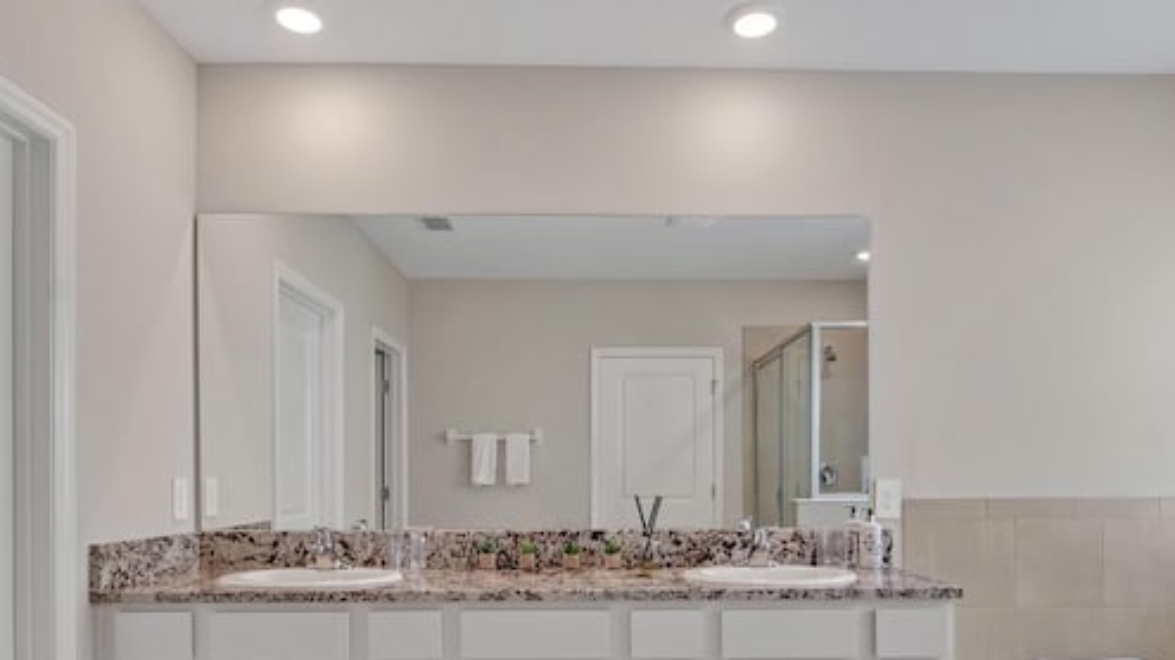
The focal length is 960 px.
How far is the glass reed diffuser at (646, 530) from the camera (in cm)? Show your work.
Edges: (651, 497), (648, 568)
Real size ≈ 22.0 cm
Size in the image = √((651 - 648)² + (568 - 497)²) = 71 px
Distance from the camera = focal length × real size / size in the image = 960 × 22.0 / 71 = 297.5 cm
